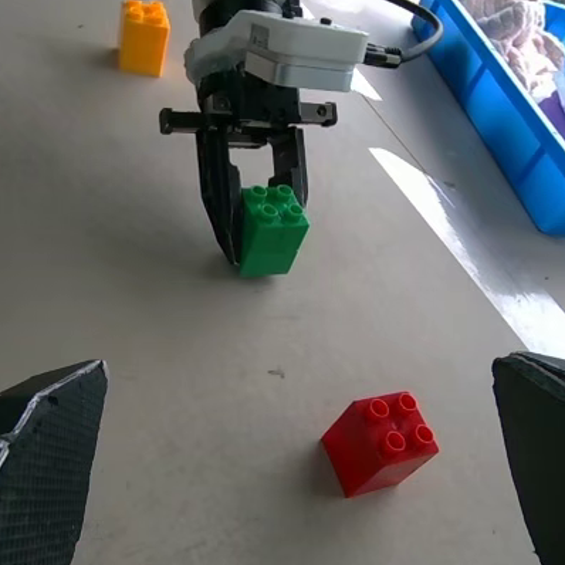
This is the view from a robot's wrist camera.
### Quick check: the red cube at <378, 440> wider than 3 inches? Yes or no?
No

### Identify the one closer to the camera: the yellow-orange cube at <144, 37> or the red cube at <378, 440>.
red cube

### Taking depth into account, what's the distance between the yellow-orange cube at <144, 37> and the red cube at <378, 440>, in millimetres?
295

